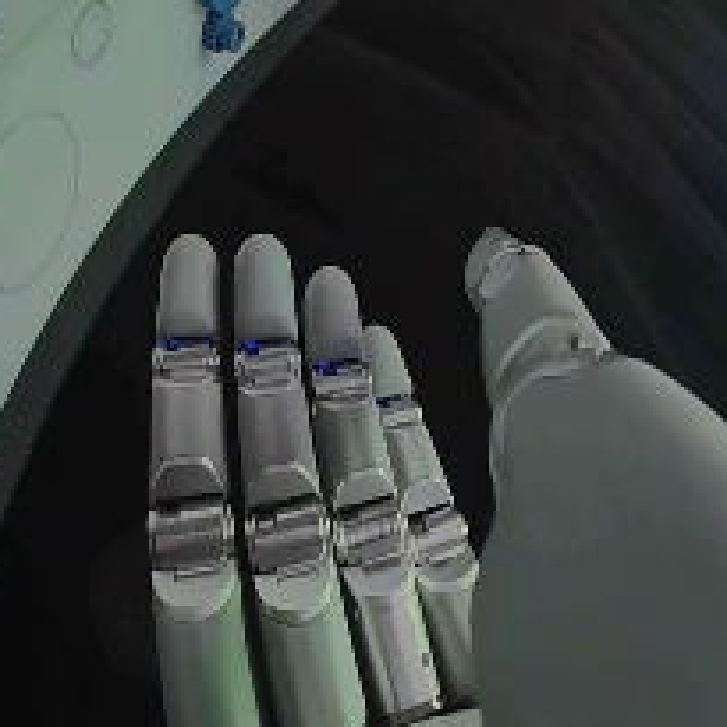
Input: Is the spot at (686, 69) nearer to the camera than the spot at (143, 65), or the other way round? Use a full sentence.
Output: Looking at the spot at (143, 65) and the spot at (686, 69), the camera sits closer to the spot at (143, 65).
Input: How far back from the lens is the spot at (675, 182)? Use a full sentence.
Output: In camera coordinates, the spot at (675, 182) has a depth of 93.3 cm.
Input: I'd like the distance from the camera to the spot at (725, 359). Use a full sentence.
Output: Seen from the camera, the spot at (725, 359) lies at a depth of 75.0 cm.
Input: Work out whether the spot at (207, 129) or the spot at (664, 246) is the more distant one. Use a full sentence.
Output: Of the spot at (207, 129) and the spot at (664, 246), the more remote from the camera is the spot at (664, 246).
